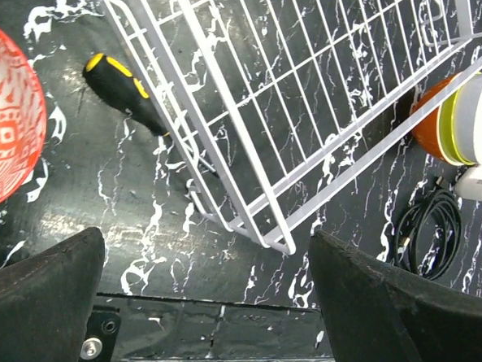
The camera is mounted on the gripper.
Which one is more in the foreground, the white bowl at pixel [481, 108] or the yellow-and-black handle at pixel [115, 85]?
yellow-and-black handle
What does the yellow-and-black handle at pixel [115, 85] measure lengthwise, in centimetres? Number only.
8.8
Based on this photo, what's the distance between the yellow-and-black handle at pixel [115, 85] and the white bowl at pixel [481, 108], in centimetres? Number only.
39.4
